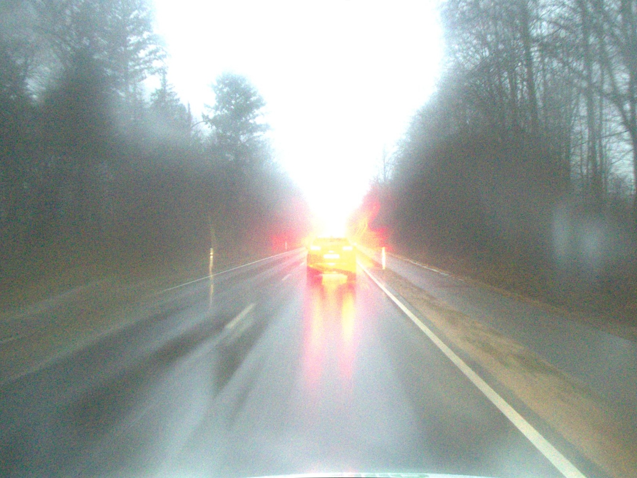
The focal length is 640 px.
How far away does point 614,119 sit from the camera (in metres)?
22.1

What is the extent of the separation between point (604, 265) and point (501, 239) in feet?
38.7

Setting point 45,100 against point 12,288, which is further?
point 45,100

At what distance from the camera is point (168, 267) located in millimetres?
42976

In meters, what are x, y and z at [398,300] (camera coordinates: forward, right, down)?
(16.29, 2.04, 1.48)

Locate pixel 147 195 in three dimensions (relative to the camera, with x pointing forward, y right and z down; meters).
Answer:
(42.52, -11.19, -2.71)

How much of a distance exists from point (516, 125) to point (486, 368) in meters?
28.2

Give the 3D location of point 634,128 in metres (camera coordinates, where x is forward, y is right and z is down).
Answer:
(21.61, 10.83, -3.63)

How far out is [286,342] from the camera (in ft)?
30.5

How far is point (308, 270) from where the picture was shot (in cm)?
2163

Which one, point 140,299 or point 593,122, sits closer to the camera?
point 140,299

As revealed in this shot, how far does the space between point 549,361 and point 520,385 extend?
6.44 ft

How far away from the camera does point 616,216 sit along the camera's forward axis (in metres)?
20.7

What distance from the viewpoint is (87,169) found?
30.8m

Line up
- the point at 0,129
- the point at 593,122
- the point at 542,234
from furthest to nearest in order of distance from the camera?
the point at 542,234
the point at 593,122
the point at 0,129

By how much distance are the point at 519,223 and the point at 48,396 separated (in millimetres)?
32492

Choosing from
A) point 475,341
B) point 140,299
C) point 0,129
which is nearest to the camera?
point 475,341

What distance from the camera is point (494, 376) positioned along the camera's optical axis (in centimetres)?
715

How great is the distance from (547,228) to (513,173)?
855 centimetres

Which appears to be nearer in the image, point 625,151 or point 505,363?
point 505,363

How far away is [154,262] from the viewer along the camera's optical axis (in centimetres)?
4319

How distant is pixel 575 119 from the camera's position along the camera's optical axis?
22.8m

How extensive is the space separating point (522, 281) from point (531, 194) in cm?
687
